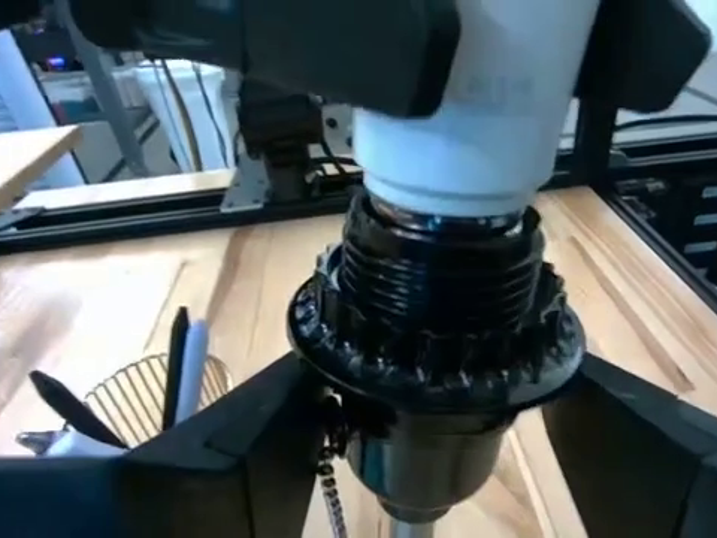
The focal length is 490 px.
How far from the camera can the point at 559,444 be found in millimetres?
90

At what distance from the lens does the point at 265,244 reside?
54.0 centimetres

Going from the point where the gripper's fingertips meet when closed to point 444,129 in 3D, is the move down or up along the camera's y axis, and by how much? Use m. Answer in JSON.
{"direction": "up", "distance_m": 0.039}

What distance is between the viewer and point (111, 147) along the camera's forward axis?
2451mm

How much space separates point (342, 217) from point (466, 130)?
0.512 m

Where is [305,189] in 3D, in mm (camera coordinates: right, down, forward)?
(-61, -93, 571)

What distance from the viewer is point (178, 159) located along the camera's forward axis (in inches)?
94.81

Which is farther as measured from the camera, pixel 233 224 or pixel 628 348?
pixel 233 224

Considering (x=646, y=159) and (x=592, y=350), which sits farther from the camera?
(x=646, y=159)

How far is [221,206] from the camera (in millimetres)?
580

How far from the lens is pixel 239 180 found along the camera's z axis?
0.628 metres

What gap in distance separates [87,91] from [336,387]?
8.814 feet

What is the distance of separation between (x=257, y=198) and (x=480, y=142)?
54.2 centimetres

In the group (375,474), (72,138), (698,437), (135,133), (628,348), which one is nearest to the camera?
(698,437)

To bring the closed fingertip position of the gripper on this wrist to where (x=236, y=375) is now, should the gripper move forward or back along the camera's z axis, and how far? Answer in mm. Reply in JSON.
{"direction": "forward", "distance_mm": 277}

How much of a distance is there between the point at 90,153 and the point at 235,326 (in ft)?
7.818

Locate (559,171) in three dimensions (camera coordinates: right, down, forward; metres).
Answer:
(0.245, -0.119, 0.573)

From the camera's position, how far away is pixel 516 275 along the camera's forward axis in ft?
0.240

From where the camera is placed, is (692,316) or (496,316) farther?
(692,316)

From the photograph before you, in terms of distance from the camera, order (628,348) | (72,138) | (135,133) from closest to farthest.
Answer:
(628,348)
(72,138)
(135,133)

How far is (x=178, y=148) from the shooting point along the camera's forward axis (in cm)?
231.0

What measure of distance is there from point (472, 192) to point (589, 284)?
40.5 centimetres

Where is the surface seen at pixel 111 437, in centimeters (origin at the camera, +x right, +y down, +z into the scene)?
(-11.6, 7.9, 23.3)

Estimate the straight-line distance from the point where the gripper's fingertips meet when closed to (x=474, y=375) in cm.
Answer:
3.4

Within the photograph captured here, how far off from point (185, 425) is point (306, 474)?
28mm

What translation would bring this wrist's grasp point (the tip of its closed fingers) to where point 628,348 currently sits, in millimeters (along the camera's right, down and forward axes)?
(189, 41, 247)

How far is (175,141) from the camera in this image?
227.9 cm
